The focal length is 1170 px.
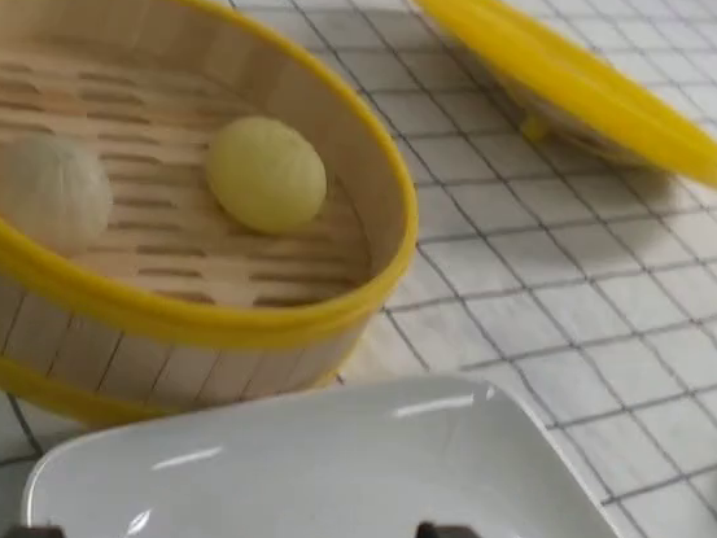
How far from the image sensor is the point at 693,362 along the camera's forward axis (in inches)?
23.91

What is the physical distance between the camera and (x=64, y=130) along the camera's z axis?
1.597ft

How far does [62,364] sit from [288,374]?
8.2 cm

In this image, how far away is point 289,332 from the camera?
404 millimetres

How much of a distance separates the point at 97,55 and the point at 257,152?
0.101 meters

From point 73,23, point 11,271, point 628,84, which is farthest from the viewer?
point 628,84

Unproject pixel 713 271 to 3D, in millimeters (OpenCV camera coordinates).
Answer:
(193, 2, 681)

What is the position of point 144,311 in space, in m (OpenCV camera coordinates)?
(-0.069, 0.014, 0.377)

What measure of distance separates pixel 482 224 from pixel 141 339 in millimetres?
277

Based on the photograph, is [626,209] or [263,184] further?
[626,209]

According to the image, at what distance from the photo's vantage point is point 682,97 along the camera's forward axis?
839mm

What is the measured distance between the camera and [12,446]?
387 millimetres

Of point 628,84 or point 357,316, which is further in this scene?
point 628,84

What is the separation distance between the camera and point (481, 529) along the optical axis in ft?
1.481

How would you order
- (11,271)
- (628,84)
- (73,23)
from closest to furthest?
(11,271) < (73,23) < (628,84)

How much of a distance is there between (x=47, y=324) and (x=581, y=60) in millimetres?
483

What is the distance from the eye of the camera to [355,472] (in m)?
0.441

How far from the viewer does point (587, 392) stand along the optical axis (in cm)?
55.4

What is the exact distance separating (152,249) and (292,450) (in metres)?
0.097

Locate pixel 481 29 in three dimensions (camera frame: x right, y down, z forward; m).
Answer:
(0.064, -0.127, 0.641)

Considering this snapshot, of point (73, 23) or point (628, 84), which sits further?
point (628, 84)

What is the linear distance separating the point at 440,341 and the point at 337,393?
4.02 inches

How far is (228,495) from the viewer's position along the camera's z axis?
1.321 feet
